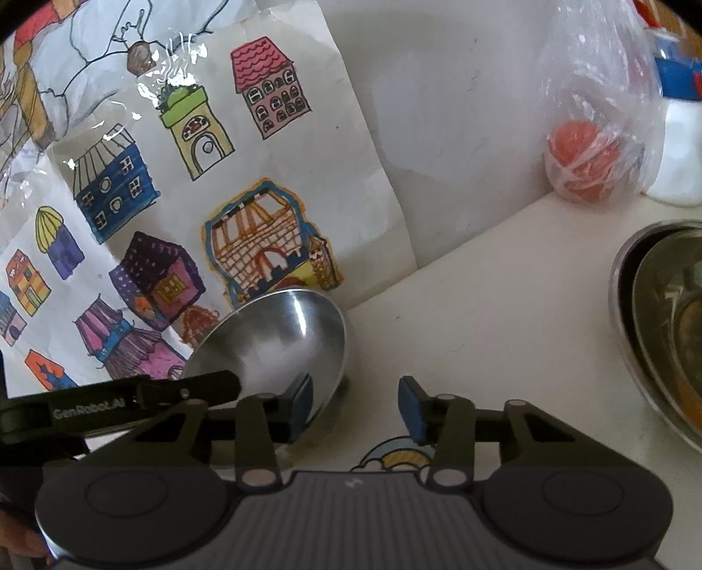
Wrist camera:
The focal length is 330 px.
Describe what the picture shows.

A black gripper is at a metal bowl on a pale surface, with a sheet of colourful house drawings behind it and more metal dishes to the right.

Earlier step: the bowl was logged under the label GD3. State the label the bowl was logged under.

The bowl was logged under the label GD3.

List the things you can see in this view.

There is a metal bowl, a sheet of colourful house drawings, more round metal dishes at the right, a clear plastic bag with something red in it, and a black gripper.

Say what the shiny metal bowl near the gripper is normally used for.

Holding or mixing food.

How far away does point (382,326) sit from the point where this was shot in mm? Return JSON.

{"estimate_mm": 227}

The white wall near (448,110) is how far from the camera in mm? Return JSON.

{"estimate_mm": 198}

